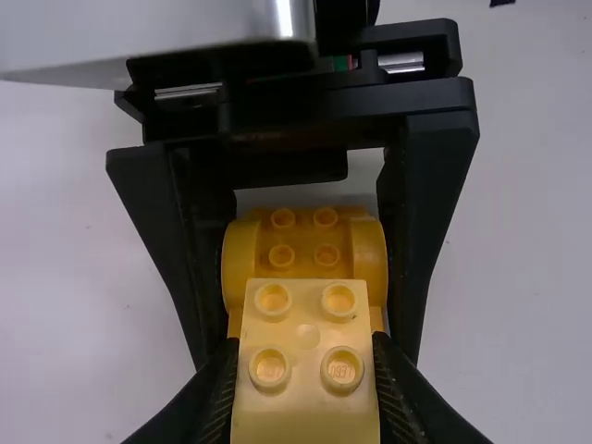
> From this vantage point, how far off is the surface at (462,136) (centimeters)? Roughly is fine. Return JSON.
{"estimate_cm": 9}
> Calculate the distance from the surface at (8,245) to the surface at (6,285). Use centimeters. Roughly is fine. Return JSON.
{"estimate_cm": 2}
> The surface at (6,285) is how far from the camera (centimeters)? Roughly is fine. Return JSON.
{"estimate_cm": 15}
